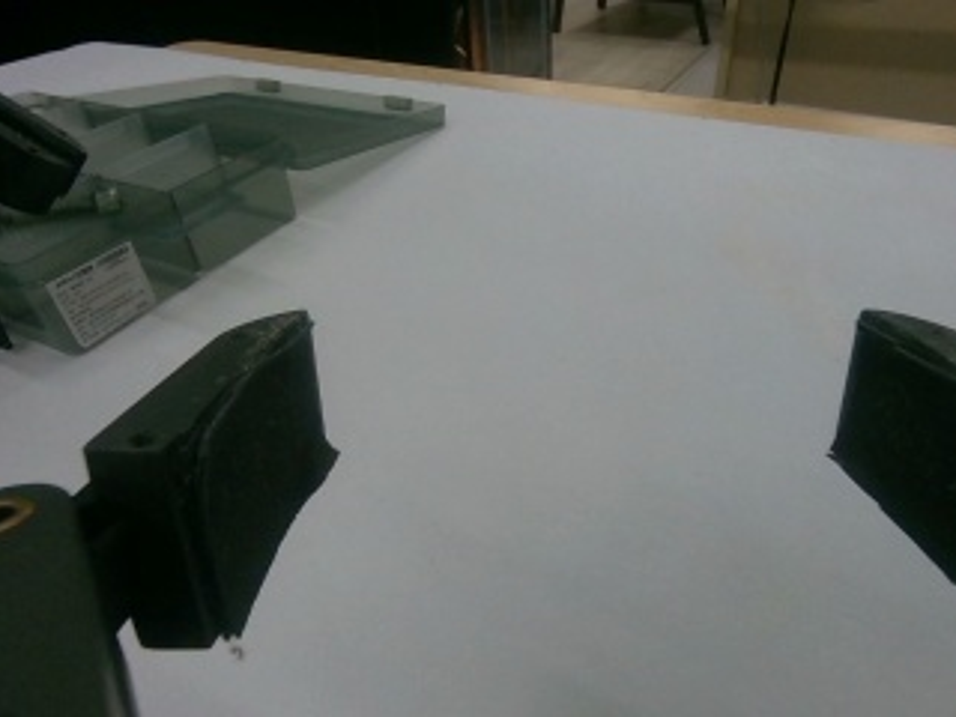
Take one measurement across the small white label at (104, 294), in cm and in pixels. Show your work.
Real size: about 2.8 cm
Opposite edges: (88, 264), (122, 328)
Size in the image = sqrt((122 - 88)^2 + (328 - 264)^2) = 72 px
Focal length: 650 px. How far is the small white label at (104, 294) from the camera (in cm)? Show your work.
Distance = focal length * real size / size in the image = 650 * 2.8 / 72 = 25.3 cm
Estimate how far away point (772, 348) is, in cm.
23.5
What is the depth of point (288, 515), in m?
0.090
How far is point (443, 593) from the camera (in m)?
0.165
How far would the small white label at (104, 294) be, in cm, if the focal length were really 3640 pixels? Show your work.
Distance = focal length * real size / size in the image = 3640 * 2.8 / 72 = 141.6 cm
